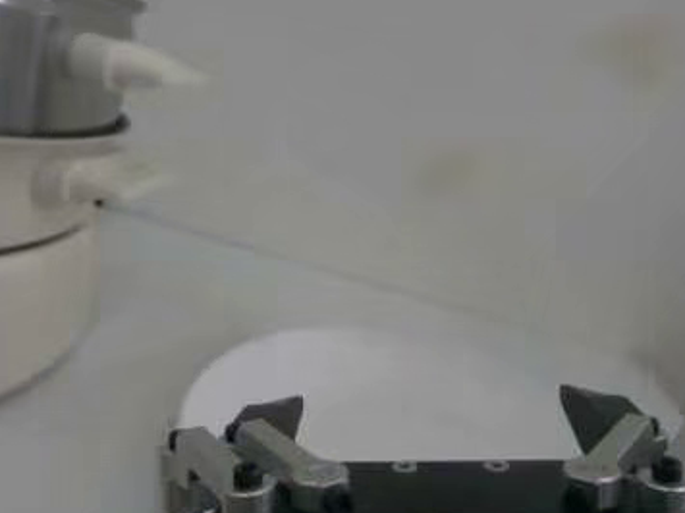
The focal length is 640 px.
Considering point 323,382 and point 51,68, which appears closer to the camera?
point 51,68

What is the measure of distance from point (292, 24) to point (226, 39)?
0.07 metres

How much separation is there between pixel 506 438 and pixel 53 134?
0.34 metres

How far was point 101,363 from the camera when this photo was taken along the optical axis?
16.59 inches

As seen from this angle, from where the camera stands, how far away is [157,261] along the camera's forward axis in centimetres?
60.8

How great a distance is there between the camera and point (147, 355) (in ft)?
1.45

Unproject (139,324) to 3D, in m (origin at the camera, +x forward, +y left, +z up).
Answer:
(0.481, 0.145, -0.050)

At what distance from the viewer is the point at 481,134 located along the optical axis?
2.124 ft

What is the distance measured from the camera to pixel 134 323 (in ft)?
1.58

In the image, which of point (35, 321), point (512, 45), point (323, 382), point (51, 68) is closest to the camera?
point (51, 68)

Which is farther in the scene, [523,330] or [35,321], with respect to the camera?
[523,330]

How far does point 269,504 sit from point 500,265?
0.57m

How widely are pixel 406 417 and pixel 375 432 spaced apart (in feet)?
0.12

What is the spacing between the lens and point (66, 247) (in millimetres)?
359

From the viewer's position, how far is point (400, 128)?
2.145 feet

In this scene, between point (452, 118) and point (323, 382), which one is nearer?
point (323, 382)

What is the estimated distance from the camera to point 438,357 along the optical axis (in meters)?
0.50

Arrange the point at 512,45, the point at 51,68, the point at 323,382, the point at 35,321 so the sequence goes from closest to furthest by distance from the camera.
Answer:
the point at 51,68 < the point at 35,321 < the point at 323,382 < the point at 512,45

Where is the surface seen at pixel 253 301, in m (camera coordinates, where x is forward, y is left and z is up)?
(0.574, 0.076, -0.040)

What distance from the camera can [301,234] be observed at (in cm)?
69.2

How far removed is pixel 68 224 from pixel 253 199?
0.34 m

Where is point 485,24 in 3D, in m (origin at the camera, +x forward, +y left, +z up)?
(0.620, -0.142, 0.230)

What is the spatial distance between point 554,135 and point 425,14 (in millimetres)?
179
